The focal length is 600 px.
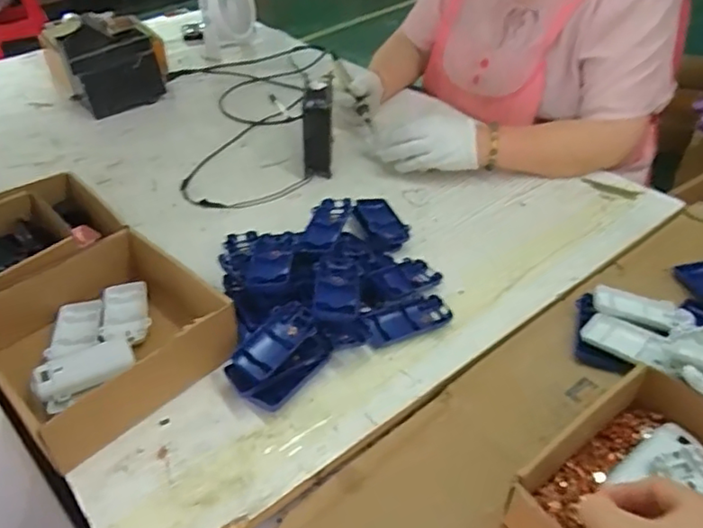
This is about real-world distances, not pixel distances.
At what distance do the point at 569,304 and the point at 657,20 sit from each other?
1.394ft

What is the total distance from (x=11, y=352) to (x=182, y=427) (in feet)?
0.752

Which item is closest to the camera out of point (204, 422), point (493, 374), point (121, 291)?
point (204, 422)

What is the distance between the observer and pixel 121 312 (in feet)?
2.194

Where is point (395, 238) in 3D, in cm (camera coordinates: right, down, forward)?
(5.4, -3.2, 75.3)

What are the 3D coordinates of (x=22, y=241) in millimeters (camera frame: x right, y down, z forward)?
(-400, -27, 699)

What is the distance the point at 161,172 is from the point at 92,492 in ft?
1.767

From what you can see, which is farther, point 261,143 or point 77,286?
point 261,143

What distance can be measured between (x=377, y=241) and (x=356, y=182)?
163 mm

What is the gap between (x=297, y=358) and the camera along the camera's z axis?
23.18 inches

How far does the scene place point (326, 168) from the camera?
34.79 inches

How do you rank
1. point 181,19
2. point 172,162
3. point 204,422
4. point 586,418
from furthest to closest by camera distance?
point 181,19, point 172,162, point 204,422, point 586,418

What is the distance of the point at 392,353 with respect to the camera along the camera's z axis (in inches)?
24.55

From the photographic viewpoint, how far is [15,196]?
2.339ft

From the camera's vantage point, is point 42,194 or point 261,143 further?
point 261,143

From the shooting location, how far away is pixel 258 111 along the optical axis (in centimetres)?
104.9

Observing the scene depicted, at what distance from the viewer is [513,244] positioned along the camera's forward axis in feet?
2.531

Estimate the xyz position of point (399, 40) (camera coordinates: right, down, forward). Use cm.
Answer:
(8.7, -41.5, 111.8)

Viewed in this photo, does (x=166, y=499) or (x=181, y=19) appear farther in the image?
(x=181, y=19)

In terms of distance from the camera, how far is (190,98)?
1.097 metres

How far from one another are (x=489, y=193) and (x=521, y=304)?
0.724 feet

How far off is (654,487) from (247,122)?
820 mm

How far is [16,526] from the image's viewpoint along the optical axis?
52.8 cm
